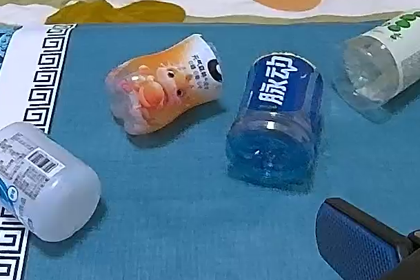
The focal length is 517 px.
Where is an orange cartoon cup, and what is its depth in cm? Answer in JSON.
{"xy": [165, 83], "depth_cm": 39.5}
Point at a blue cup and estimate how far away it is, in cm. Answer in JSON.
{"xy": [275, 119], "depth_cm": 34.8}
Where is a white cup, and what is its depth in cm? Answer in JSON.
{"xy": [37, 179], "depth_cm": 32.7}
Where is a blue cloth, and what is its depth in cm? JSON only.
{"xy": [189, 257], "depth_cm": 34.4}
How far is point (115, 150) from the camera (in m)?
0.42
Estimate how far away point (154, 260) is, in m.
0.34
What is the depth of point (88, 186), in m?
0.34
